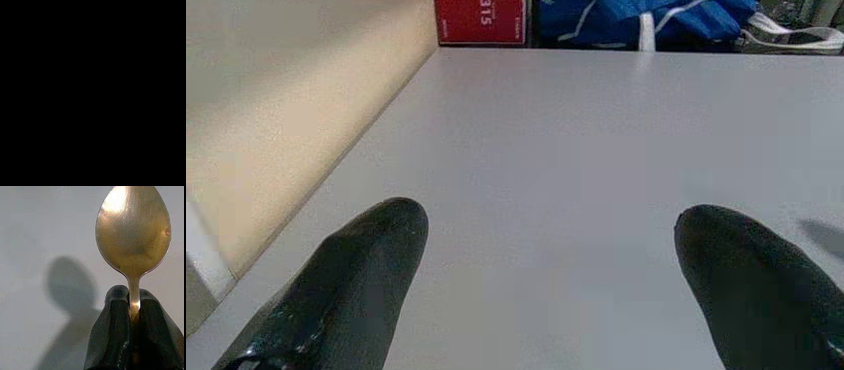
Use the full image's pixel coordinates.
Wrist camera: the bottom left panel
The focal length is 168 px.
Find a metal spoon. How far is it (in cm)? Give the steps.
Pixel: (133, 227)
Edges: (100, 253), (166, 253)
Span in pixels = 166 - 100 = 66 px
True span ≈ 3.9 cm
Depth = focal length · true span / span in pixels = 168 · 3.9 / 66 = 9.9 cm
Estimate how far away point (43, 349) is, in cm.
10.1
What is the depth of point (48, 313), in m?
0.115
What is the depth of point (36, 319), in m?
0.113
